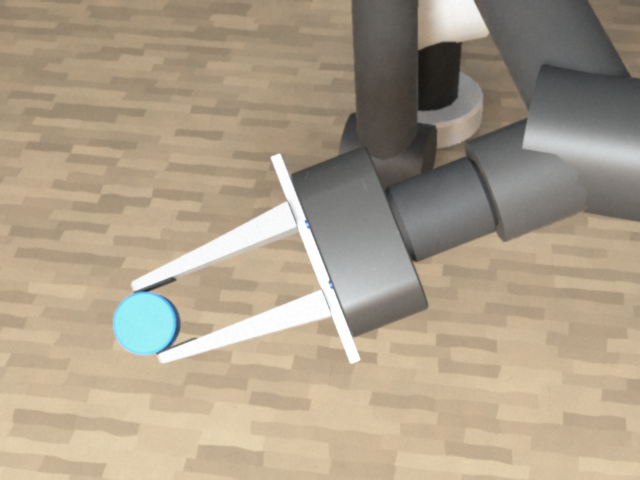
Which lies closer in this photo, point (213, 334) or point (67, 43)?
point (213, 334)

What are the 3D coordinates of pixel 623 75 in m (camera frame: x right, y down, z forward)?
(0.162, -0.088, 0.690)

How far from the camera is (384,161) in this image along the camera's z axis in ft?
4.008

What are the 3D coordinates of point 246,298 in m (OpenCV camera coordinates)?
(-0.071, 0.056, 1.243)

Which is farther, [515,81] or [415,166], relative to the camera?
[415,166]

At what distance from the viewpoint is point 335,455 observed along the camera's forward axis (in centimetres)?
108.7

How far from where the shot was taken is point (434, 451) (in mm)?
1090

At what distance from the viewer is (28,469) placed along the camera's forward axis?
1.076 m

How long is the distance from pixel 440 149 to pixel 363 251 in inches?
30.77

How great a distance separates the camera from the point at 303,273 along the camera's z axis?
1.272 metres

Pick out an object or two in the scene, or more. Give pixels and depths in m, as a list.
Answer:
- cylinder [146, 323]: 0.681 m

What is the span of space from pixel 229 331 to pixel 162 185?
0.725 meters

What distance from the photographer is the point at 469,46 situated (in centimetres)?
161.3

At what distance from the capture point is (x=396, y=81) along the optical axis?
3.774 feet

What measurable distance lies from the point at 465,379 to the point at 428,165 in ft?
0.721

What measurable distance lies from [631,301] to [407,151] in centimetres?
25.9

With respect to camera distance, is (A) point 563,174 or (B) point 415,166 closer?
(A) point 563,174

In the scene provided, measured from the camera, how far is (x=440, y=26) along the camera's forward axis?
1356 millimetres
